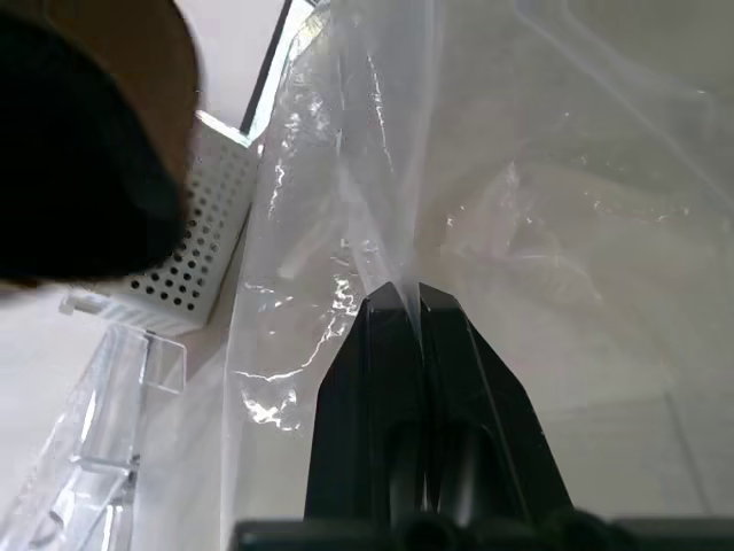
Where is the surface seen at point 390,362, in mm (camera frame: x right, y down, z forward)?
(4, 13, 69)

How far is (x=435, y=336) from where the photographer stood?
7.3 cm

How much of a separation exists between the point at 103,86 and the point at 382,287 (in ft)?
0.19

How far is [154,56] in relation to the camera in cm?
7.5

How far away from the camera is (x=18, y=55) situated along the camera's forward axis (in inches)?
2.61

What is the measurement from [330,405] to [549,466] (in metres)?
0.03

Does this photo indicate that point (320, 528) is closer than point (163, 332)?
Yes

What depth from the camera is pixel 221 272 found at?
1.501ft

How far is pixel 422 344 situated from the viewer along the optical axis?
0.07 metres

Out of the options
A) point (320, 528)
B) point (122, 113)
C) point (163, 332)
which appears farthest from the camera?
point (163, 332)

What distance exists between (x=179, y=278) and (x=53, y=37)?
40.1 centimetres

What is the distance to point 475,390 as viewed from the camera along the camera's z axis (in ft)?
0.21

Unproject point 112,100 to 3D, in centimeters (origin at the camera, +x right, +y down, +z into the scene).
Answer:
(-4.0, -2.8, 7.0)

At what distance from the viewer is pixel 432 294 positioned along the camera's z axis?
3.41 inches

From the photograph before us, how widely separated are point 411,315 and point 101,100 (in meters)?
0.06

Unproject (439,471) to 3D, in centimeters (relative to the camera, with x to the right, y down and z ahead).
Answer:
(1.1, 2.8, 6.5)

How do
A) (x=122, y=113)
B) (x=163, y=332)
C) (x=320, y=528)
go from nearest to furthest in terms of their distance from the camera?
(x=320, y=528) < (x=122, y=113) < (x=163, y=332)

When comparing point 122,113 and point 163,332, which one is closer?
point 122,113

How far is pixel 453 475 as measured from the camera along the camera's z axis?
64 mm

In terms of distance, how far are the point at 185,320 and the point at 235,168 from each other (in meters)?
0.18

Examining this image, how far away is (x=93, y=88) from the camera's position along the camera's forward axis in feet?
0.23
